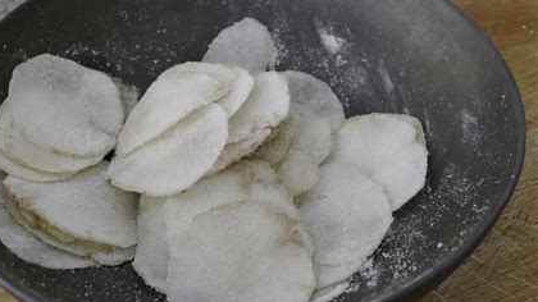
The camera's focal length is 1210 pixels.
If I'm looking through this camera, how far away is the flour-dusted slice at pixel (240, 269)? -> 18 in.
